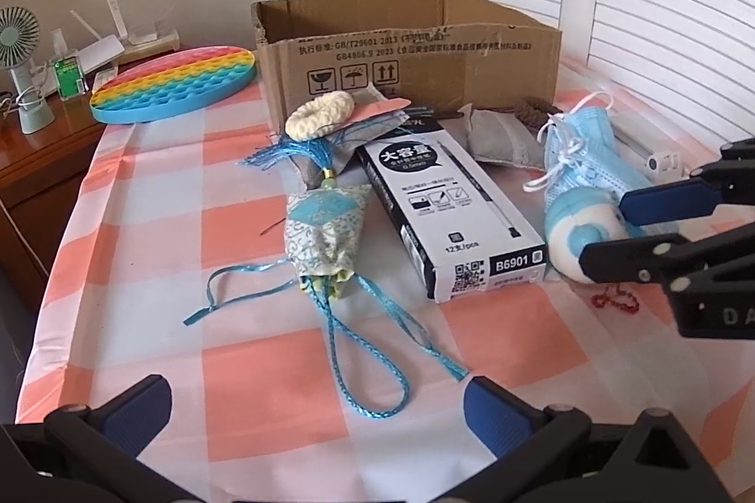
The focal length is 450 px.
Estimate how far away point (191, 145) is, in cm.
34.2
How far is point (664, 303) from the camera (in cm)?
19.0
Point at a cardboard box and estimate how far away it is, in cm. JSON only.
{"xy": [445, 49], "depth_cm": 30.5}
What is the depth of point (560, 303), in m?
0.200
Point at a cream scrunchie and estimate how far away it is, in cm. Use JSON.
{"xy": [318, 117], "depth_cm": 26.4}
